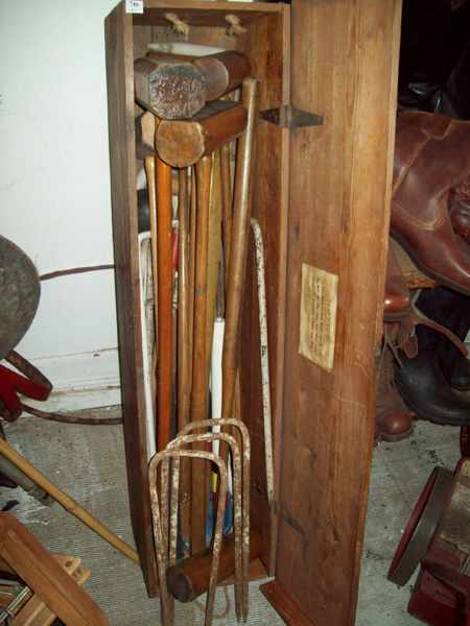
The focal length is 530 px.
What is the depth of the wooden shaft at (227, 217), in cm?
144.7
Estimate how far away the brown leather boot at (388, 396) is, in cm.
193.2
